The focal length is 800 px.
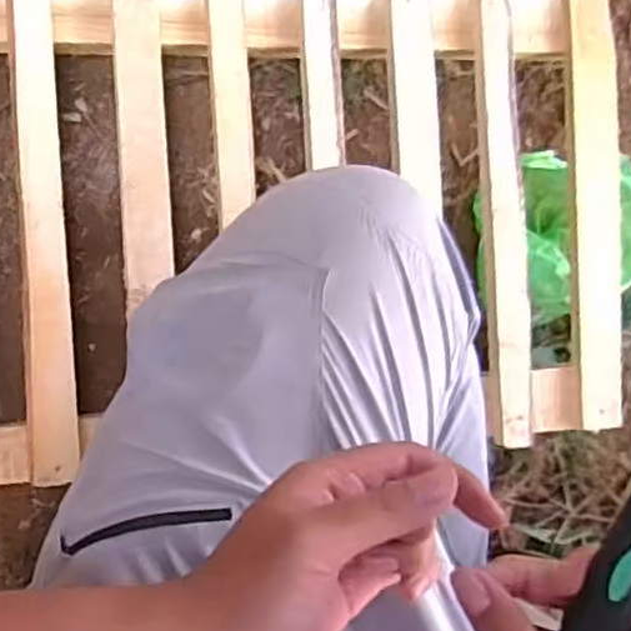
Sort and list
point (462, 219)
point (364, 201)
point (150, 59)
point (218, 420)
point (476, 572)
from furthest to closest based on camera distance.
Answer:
point (462, 219) → point (150, 59) → point (364, 201) → point (218, 420) → point (476, 572)

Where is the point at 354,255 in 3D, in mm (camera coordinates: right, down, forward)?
(20, -37, 507)

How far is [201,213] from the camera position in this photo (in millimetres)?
687

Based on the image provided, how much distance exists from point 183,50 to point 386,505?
467mm

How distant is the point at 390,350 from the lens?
50.2 cm

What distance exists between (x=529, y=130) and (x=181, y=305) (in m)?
0.596

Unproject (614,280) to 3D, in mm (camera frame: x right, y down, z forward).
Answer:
(254, -31, 780)

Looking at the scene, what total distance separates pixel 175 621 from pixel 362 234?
0.268m

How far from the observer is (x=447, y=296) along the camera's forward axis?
0.545 metres

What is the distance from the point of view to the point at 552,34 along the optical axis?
0.777 m

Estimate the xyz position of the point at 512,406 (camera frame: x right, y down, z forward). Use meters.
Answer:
(0.165, 0.080, 0.752)

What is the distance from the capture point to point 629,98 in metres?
1.006

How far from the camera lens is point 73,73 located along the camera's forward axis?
2.141 feet

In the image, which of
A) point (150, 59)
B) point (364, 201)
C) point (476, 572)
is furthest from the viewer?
point (150, 59)

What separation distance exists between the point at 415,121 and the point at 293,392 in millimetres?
339

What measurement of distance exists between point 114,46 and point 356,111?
0.883 ft

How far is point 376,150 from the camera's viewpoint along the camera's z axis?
0.807 meters

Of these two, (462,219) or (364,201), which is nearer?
(364,201)

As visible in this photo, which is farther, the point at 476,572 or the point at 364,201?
the point at 364,201

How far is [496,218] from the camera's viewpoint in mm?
744

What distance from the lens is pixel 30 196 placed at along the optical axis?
60.0cm

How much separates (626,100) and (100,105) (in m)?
0.630
